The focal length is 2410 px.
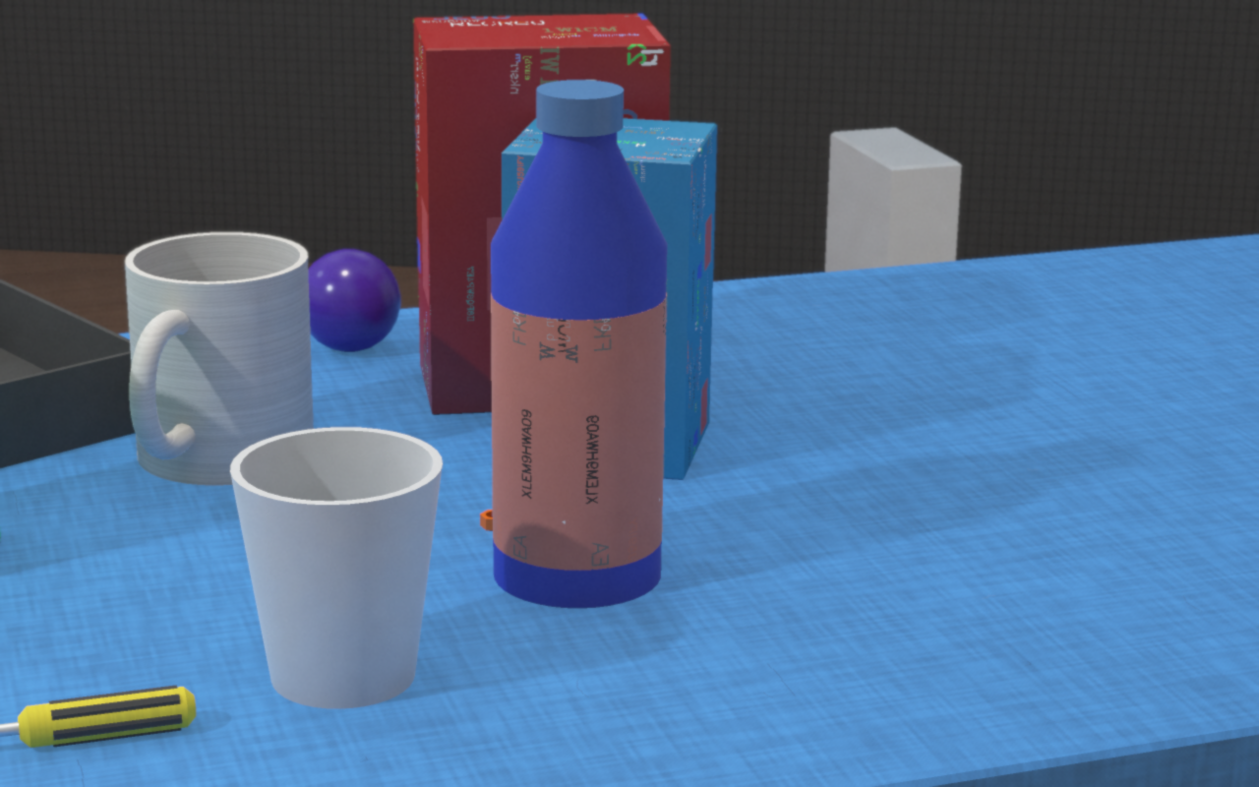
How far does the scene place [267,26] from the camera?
4.380 meters

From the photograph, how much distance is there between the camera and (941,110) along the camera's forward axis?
169.46 inches

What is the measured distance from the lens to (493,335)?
33.54 inches

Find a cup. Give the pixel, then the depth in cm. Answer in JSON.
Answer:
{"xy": [338, 558], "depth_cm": 76.1}

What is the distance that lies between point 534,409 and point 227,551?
0.478 feet

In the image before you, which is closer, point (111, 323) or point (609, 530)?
point (609, 530)

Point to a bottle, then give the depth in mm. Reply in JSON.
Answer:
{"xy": [578, 365], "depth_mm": 831}

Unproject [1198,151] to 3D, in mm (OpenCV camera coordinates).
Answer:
(1012, -431, 4281)

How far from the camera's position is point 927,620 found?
857 millimetres

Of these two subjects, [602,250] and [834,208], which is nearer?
[602,250]

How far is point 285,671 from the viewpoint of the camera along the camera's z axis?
0.788 m

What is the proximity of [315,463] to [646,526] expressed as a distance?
0.126 metres

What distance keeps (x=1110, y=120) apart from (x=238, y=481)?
368.1cm

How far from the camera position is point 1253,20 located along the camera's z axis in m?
4.194

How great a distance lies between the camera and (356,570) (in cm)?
76.4

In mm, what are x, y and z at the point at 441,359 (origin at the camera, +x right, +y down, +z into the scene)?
(-81, -15, 1038)

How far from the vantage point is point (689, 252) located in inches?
37.36

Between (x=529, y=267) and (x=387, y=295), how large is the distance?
0.293 meters

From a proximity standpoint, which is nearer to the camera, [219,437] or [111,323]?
[219,437]
